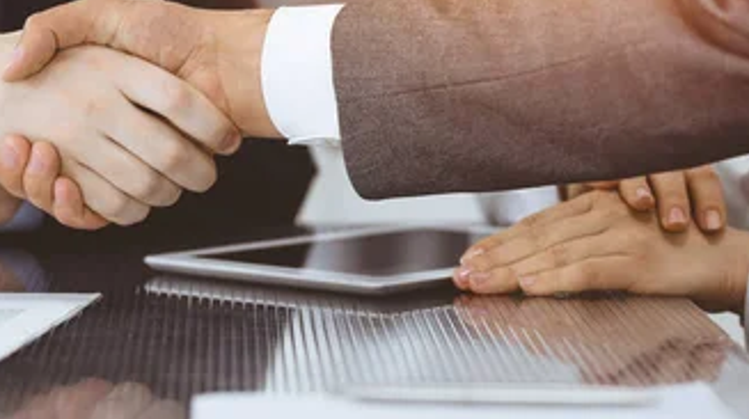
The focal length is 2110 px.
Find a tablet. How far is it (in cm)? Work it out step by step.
Position in the image: (335, 262)
Edge pixels: (152, 266), (491, 230)
Size in the image = √((491 - 152)² + (266 - 230)²) = 341 px
Actual size ≈ 20.9 cm
Depth = focal length · actual size / size in the image = 2110 · 20.9 / 341 = 129.3 cm
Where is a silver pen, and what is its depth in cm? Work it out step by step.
Position in the image: (502, 394)
Edge pixels: (337, 392), (656, 397)
Size in the image = √((656 - 337)² + (397 - 392)²) = 319 px
Actual size ≈ 13.3 cm
Depth = focal length · actual size / size in the image = 2110 · 13.3 / 319 = 88.0 cm
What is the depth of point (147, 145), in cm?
134.4
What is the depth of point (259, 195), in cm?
177.6
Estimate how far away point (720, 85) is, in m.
1.18
